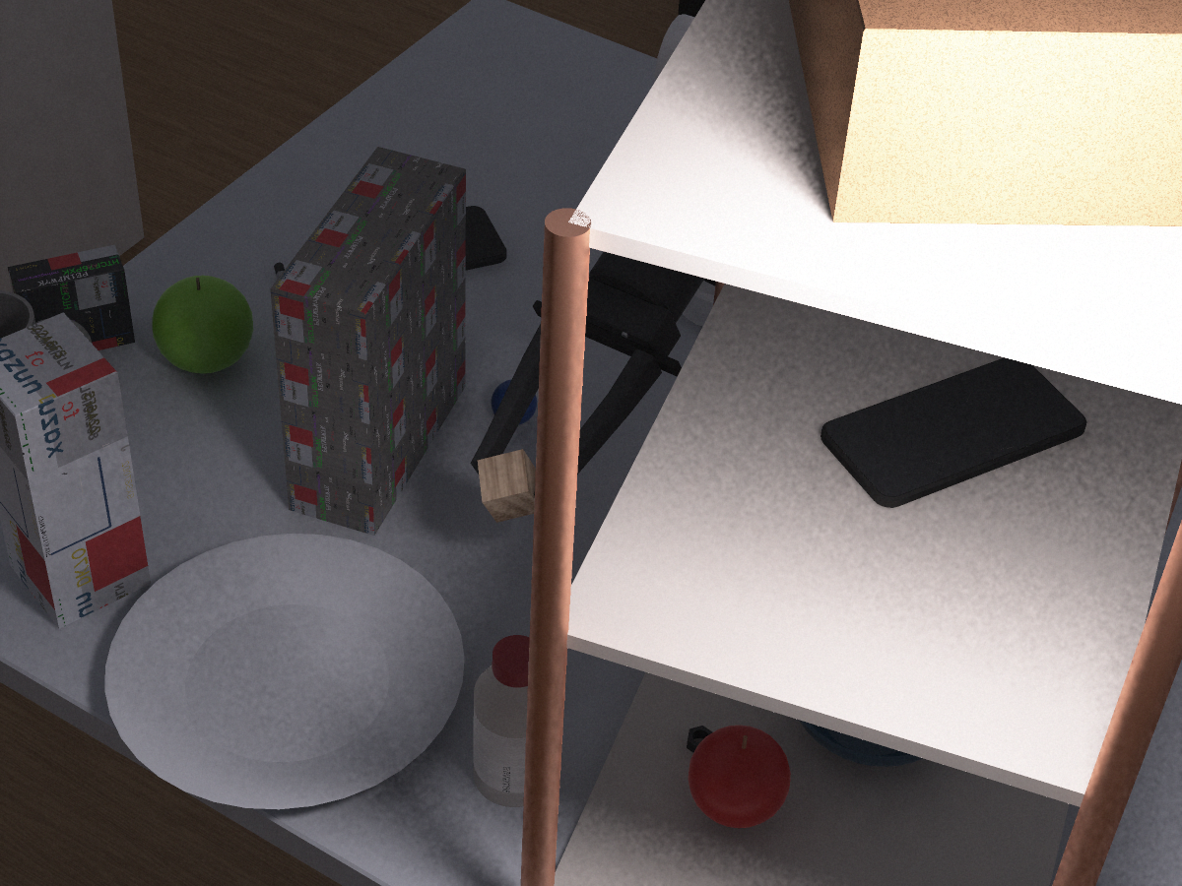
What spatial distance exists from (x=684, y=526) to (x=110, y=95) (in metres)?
2.041

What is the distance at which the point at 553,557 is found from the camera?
98.2 centimetres

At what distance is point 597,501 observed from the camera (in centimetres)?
147.5

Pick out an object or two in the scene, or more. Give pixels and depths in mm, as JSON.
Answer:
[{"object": "bottle", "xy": [502, 724], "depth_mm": 1223}, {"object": "box", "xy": [80, 292], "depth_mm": 1523}]

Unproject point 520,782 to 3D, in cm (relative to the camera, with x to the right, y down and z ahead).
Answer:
(-4.3, 20.9, 126.2)

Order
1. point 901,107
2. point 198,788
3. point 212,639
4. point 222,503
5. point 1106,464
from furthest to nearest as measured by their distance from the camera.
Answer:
point 222,503
point 212,639
point 198,788
point 1106,464
point 901,107

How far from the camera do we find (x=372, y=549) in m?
1.402

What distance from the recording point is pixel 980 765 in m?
0.986

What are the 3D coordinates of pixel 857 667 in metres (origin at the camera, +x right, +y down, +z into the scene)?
(0.133, 0.113, 1.023)

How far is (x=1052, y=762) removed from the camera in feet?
3.235

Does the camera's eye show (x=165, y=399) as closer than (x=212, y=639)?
No

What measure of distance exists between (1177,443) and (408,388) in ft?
1.749

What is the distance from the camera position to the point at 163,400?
1.531 meters

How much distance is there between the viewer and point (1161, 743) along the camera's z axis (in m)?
1.339

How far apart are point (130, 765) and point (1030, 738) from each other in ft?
5.345

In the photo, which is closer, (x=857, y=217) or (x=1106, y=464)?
(x=857, y=217)

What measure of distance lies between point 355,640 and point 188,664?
0.110 meters

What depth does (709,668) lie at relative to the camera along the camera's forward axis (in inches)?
40.10
